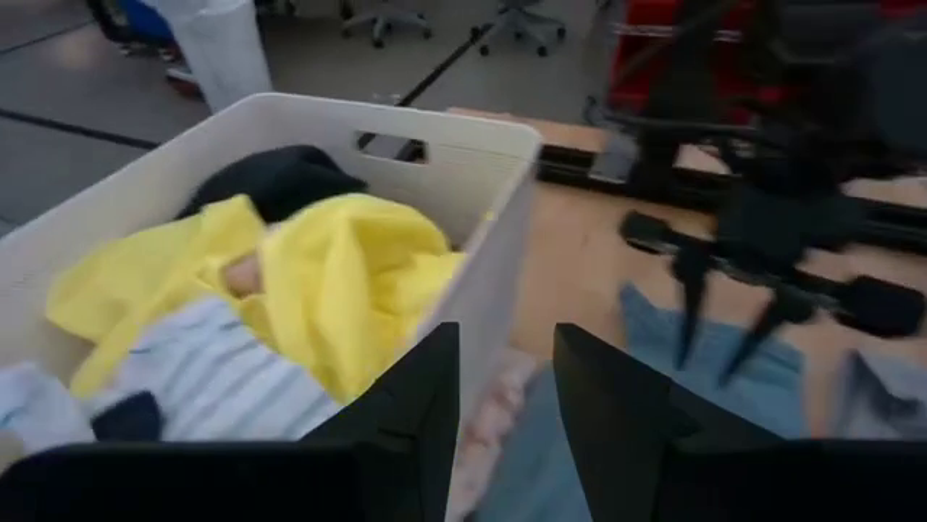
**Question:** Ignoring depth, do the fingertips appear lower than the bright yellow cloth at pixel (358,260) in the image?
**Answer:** yes

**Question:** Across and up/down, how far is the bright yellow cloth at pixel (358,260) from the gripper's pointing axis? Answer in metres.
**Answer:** left: 0.085, then down: 0.050

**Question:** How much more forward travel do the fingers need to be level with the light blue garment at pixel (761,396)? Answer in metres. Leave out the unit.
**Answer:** 0.245

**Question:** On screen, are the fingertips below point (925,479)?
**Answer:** no

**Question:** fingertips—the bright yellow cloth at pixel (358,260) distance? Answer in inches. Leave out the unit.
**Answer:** 9.0

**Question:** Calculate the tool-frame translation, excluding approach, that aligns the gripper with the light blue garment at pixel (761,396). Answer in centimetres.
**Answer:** right: 24.4, then down: 18.8

